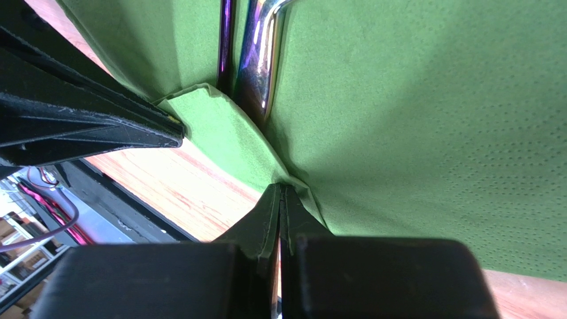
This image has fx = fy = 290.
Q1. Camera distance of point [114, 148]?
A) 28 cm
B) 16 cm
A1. B

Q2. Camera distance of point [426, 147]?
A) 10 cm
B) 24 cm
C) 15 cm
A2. A

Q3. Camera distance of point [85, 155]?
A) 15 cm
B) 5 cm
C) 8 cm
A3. A

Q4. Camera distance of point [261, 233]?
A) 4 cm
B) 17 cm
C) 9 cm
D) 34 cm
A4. C

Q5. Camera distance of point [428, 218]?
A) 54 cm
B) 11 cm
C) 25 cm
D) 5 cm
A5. B

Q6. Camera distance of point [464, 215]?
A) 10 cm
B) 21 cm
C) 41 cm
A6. A

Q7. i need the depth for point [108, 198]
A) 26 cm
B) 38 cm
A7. B

